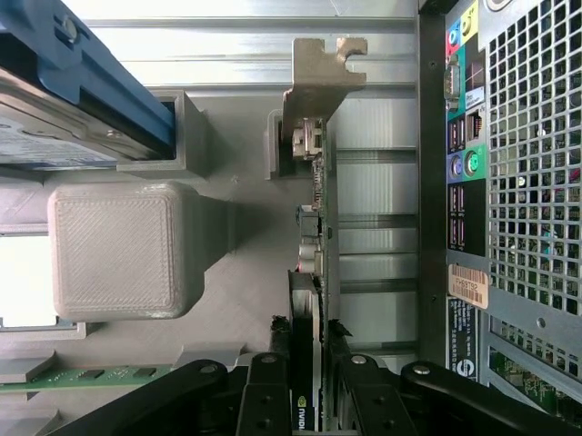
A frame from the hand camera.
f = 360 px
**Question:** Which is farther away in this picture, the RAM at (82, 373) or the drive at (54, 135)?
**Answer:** the RAM

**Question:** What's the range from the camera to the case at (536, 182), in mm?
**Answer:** 134 mm

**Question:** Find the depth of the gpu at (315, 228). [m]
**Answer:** 0.149 m

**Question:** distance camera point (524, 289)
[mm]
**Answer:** 141 mm

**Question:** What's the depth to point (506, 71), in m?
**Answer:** 0.149 m

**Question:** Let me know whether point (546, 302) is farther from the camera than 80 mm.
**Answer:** yes

